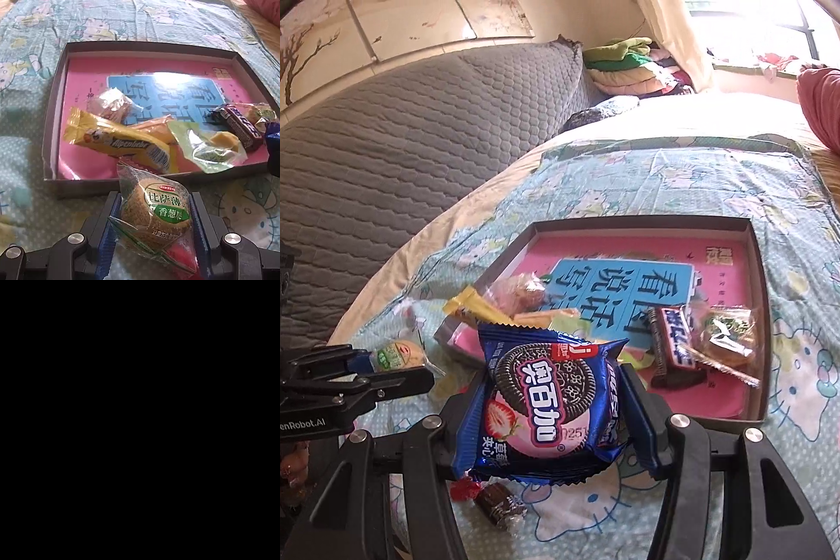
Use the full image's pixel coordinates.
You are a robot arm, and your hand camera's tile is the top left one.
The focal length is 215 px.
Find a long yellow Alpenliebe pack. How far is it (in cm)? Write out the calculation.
Pixel: (119, 144)
Opposite edges: (114, 157), (125, 125)
Span in the image = √((125 − 114)² + (157 − 125)²) = 34 px
Real span ≈ 3.0 cm
Distance = focal length × real span / span in the image = 215 × 3.0 / 34 = 19.0 cm
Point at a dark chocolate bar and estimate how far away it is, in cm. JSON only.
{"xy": [238, 123], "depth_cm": 25.5}
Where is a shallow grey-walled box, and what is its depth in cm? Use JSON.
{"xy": [53, 113], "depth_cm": 21.3}
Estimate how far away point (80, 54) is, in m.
0.29
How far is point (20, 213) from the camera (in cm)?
15.2
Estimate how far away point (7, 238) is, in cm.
13.9
